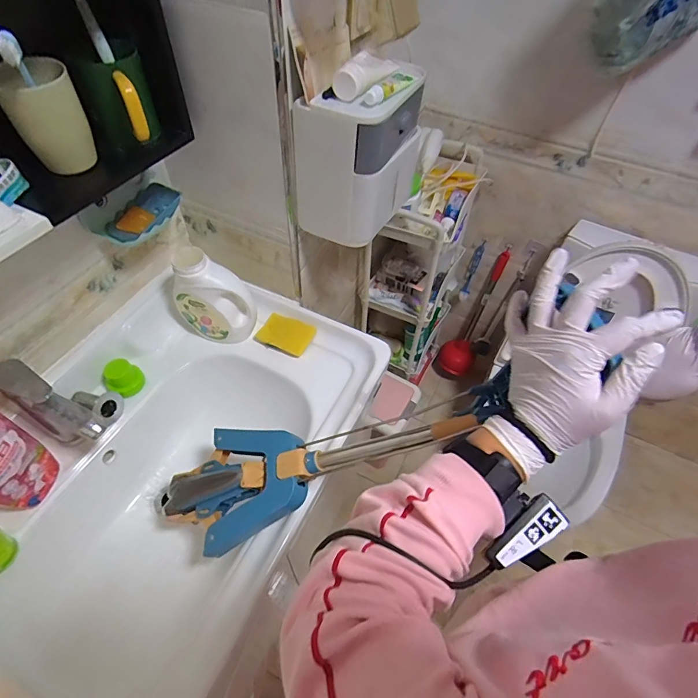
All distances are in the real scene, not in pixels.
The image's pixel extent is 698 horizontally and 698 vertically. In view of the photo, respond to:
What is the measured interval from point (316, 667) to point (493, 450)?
0.192 metres

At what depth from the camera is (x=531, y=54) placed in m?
0.841

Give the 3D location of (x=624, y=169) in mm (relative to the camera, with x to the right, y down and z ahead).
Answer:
(663, -432, 982)

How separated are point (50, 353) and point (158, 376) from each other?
0.184 metres

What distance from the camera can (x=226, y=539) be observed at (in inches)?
23.37

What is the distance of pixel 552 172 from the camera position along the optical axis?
3.474 ft

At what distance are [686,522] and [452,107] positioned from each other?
1.546 meters

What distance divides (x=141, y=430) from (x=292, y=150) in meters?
0.579

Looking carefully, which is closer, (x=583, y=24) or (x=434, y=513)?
(x=434, y=513)

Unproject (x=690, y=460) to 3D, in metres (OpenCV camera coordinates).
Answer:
(1.302, 0.424, 1.553)

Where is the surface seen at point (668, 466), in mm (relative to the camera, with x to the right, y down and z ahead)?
(1198, 441, 1530)

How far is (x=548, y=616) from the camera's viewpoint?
13.46 inches

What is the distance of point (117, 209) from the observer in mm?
671

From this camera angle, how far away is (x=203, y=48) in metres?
0.528

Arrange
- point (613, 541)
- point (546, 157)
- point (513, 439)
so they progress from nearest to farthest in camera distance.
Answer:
point (513, 439)
point (546, 157)
point (613, 541)

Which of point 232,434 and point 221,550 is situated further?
point 232,434

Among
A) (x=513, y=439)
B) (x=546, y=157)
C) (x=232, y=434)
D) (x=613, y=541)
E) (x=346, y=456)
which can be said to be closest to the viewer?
(x=513, y=439)

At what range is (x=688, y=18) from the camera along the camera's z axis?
69.3cm

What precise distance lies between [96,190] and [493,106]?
2.951 ft

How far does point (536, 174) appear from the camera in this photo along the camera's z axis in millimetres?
1079

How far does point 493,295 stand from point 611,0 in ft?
2.788

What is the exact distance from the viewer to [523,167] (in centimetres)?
108.4

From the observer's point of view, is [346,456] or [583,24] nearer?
[346,456]
